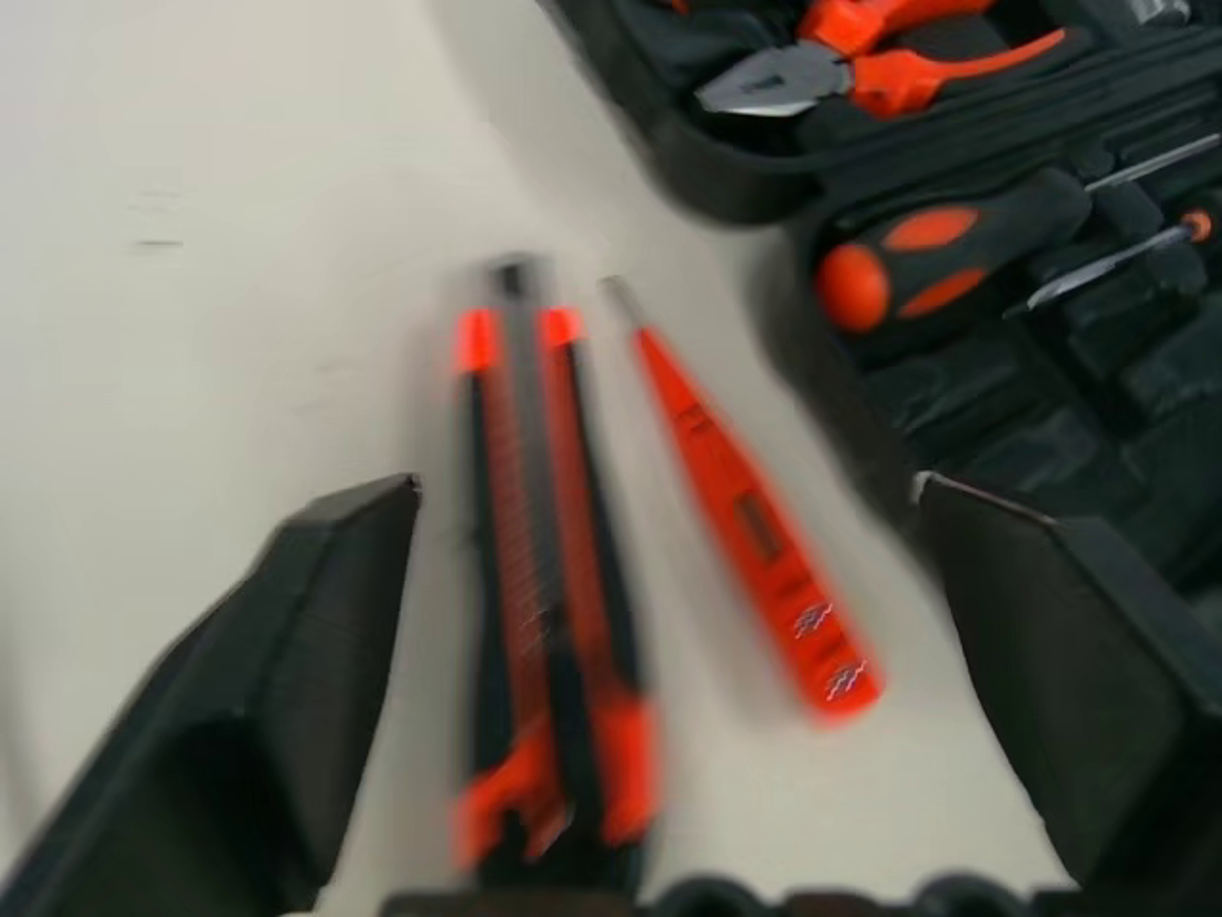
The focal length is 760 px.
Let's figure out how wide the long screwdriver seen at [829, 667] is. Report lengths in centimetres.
1.6 cm
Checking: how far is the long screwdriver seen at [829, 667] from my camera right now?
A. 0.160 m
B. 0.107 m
A
